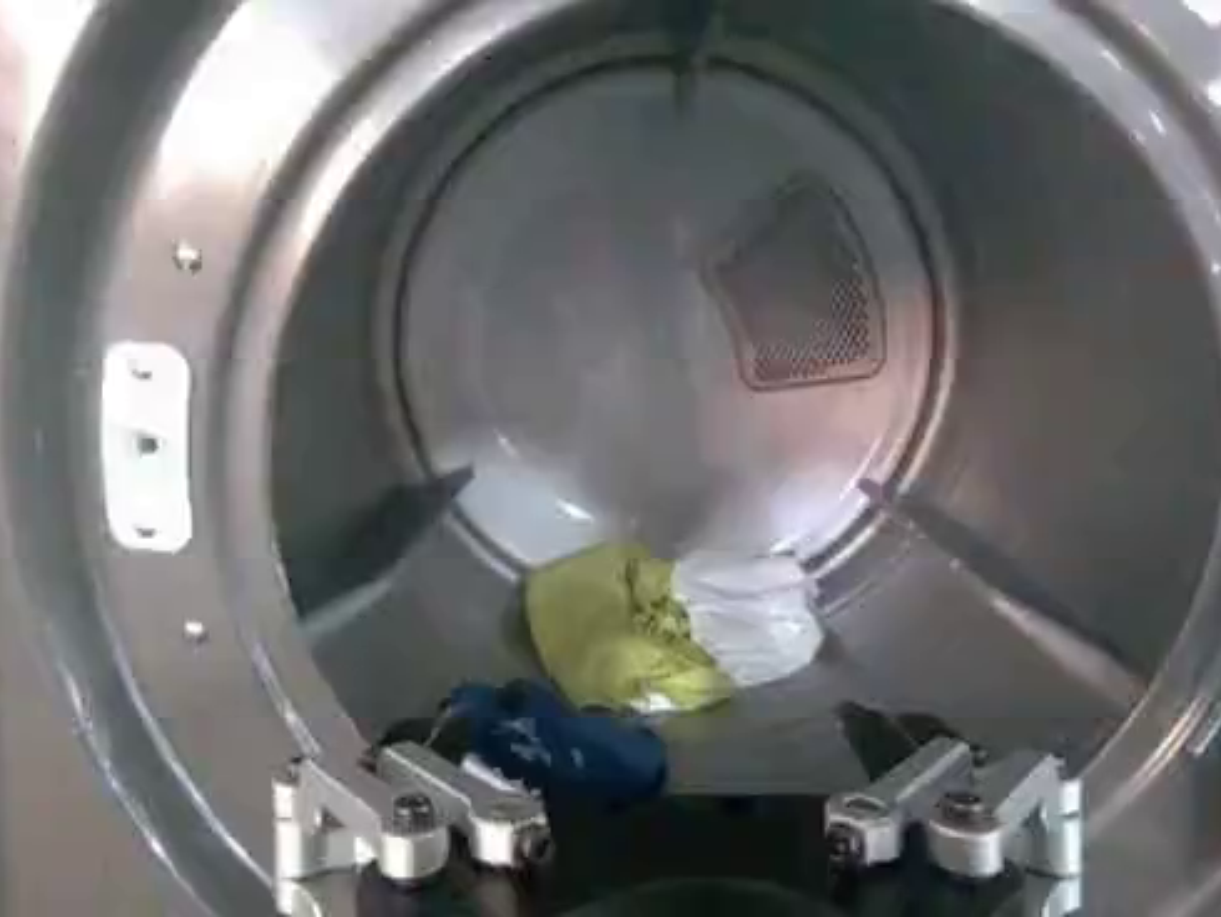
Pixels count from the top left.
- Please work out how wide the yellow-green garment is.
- Probably around 1.5 cm.
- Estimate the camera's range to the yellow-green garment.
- About 7.8 cm.
